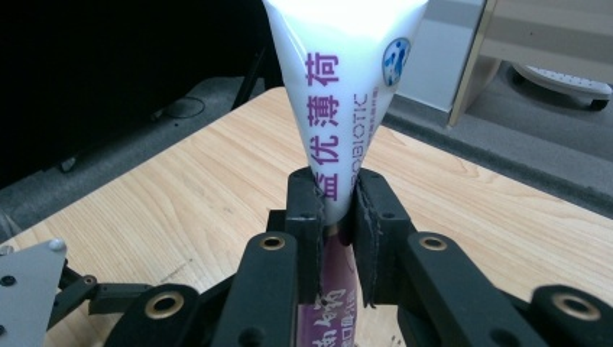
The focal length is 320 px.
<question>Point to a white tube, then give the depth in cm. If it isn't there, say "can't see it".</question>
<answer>347,80, 7.4 centimetres</answer>
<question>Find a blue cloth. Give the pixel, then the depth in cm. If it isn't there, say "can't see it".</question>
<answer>can't see it</answer>
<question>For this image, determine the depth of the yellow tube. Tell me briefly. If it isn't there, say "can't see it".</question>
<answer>can't see it</answer>
